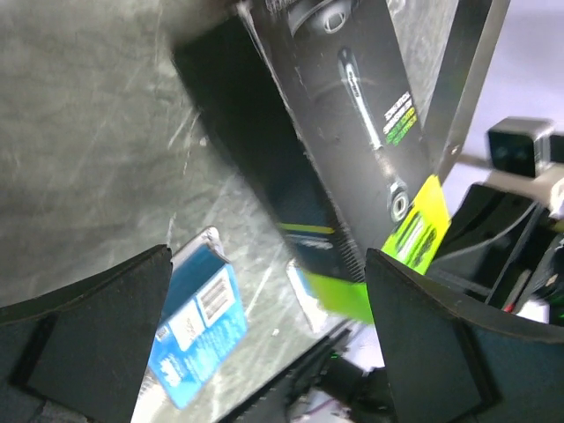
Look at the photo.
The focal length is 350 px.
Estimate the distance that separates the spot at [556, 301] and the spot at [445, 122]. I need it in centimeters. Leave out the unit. 21.2
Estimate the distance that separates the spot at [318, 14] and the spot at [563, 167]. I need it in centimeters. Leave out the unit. 24.1
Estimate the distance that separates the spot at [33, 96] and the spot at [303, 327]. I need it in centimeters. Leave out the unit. 38.6
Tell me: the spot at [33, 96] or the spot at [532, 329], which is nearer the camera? spot at [532, 329]
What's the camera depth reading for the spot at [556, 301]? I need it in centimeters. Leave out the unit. 30.5
